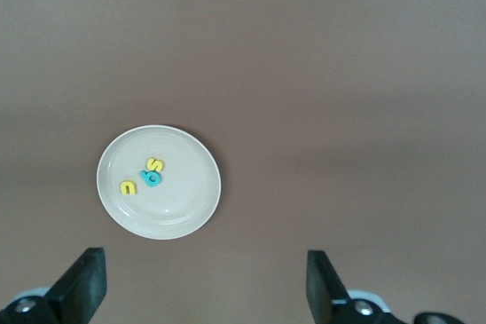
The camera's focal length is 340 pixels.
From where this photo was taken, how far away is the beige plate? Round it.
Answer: Roughly 57 cm.
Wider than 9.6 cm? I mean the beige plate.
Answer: yes
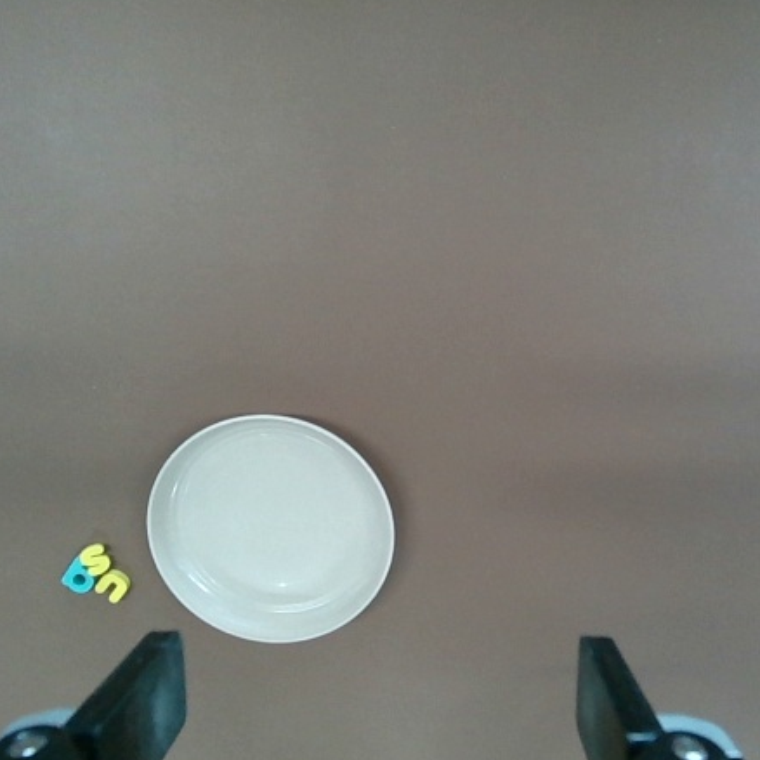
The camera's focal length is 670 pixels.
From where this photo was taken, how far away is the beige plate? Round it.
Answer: Roughly 56 cm.
